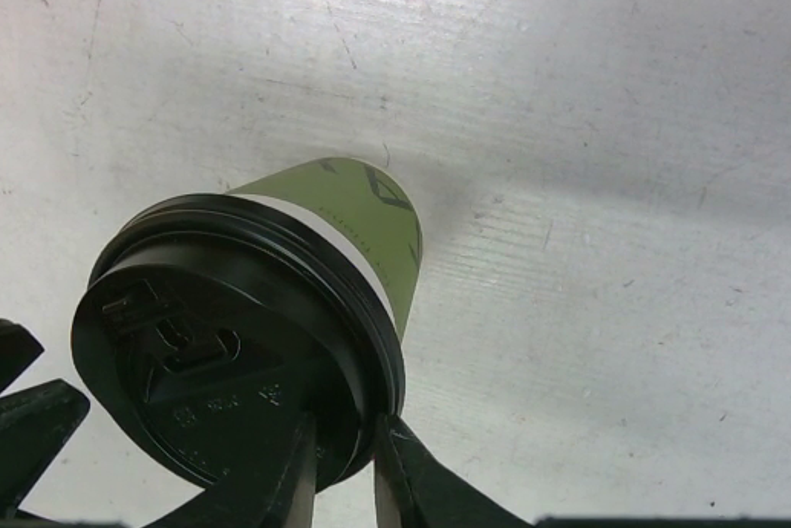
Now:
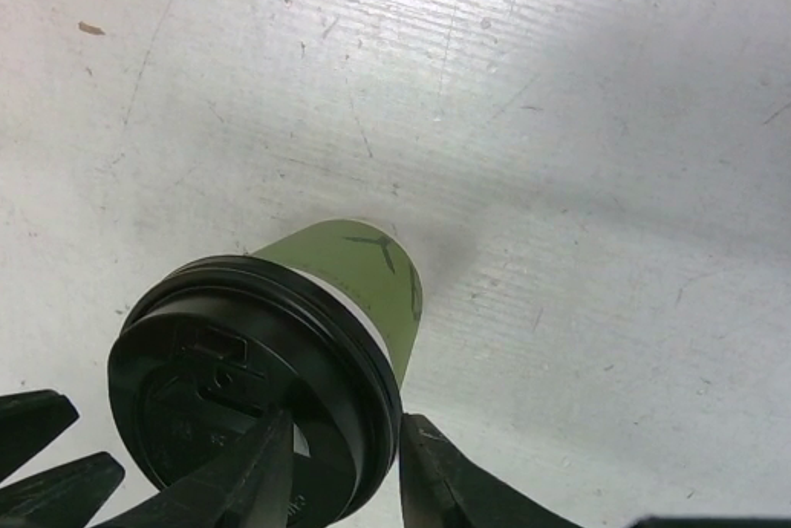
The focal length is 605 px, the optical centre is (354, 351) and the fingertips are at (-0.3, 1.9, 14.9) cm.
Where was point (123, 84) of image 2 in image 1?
[82, 13]
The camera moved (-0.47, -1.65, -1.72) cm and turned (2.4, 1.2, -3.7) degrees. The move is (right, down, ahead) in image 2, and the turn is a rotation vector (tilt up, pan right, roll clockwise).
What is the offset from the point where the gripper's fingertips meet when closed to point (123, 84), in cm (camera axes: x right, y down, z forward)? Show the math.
In image 1: (82, 13)
Lens distortion: small
Without the rotation = (82, 13) rotated by (-2.4, -1.2, 3.7) degrees = (94, 26)
Parallax in y = 26 − 84 = -58 px
Pixels from centre = 26 − 351 = -325 px
Depth = (focal length × move down − pixels from centre × move ahead) ÷ parallax = (605 × (-1.65) − (-325) × (-1.72)) ÷ (-58) = (-998.25 − 559) ÷ (-58) = -1557.25 ÷ (-58) = 26.8 cm
Right of the camera ≈ -10.4 cm
Down from the camera ≈ -12.0 cm
From the fingertips = (right, down, depth) − fingertips = (-10.4, -12.0, 26.8) − (-0.3, 1.9, 14.9) = (-10.1, -13.9, 11.9) cm
Between the fingers? no
